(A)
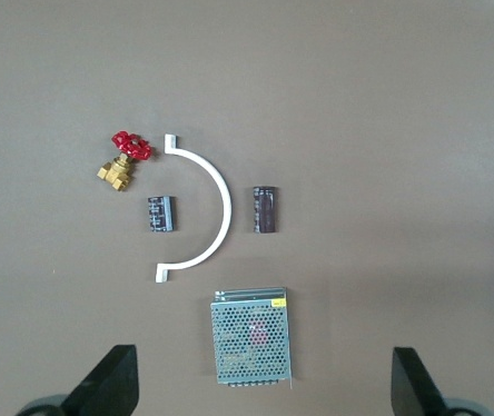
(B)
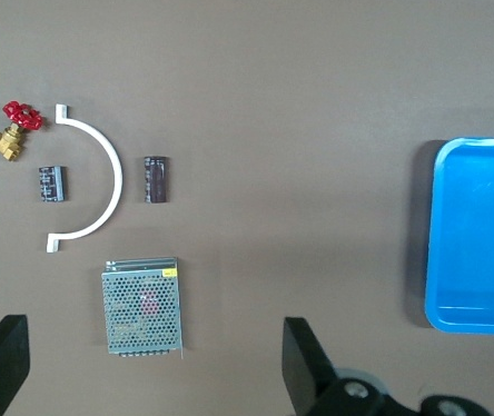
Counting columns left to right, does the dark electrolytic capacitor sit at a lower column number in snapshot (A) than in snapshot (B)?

no

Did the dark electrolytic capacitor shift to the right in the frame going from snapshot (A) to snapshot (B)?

no

